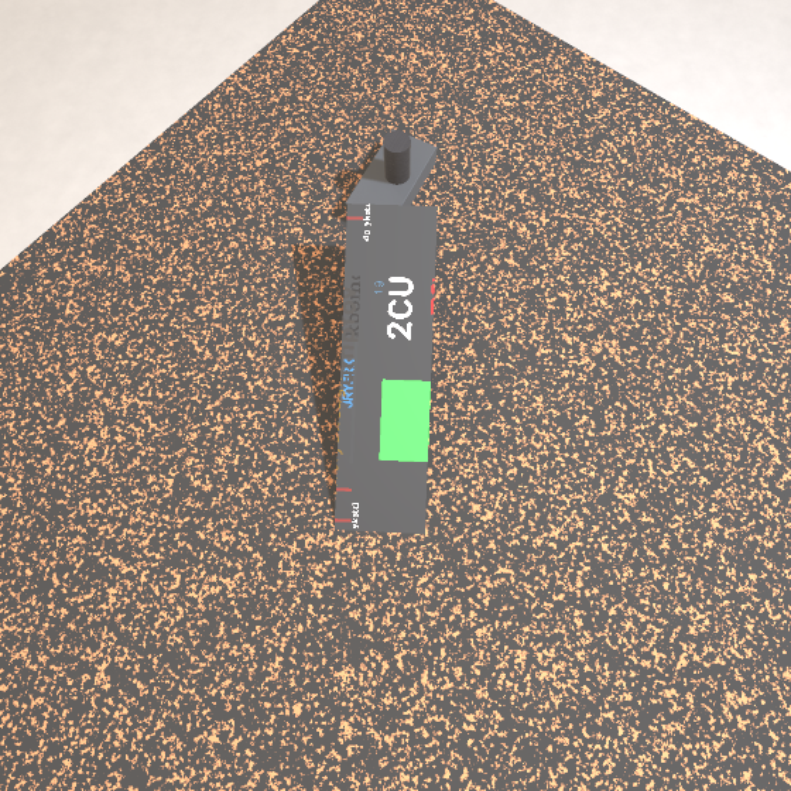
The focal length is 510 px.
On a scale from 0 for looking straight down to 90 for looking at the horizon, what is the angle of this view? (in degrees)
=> 17°
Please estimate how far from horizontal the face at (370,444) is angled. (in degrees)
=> 16°
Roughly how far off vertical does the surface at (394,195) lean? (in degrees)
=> 90°
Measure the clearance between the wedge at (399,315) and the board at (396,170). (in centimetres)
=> 1.4 cm
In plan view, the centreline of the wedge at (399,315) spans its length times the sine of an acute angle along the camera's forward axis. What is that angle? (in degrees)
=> 87°
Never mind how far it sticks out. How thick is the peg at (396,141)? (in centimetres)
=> 1.7 cm
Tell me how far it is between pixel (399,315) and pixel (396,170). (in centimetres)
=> 10.4 cm
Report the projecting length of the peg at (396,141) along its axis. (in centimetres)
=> 2.8 cm
